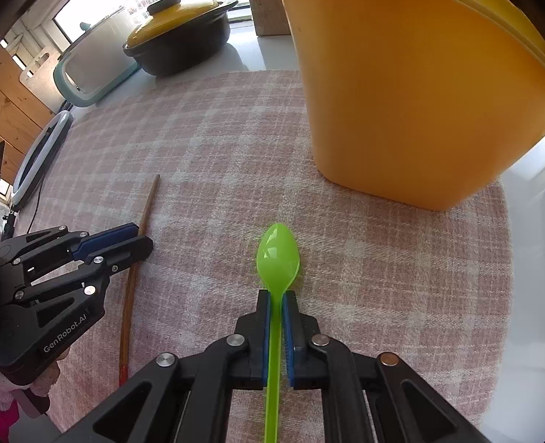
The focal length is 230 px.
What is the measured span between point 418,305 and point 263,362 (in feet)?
0.341

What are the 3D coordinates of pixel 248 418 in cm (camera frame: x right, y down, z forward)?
(-1.5, 12.3, 10.1)

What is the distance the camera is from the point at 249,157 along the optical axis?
169 millimetres

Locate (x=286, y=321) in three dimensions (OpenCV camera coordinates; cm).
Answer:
(0.6, 4.4, 9.2)

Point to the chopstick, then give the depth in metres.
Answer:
(148, 210), 0.167 metres

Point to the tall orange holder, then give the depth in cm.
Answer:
[416,92], 5.4 cm

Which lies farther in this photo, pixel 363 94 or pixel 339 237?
pixel 339 237

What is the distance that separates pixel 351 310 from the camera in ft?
0.391

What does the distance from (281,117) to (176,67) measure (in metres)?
0.207

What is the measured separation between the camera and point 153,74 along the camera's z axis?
255 mm

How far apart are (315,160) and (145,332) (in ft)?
0.577

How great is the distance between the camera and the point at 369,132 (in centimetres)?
8.7

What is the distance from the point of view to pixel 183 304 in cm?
13.6

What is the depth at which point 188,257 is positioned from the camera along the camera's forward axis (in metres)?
0.148

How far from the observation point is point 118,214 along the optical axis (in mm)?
174

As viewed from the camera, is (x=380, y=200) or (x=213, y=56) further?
(x=213, y=56)

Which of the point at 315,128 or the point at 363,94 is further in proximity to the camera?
the point at 315,128

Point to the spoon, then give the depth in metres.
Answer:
(278,253), 0.125 metres

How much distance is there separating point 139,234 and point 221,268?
79 mm

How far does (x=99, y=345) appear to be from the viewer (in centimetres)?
13.2
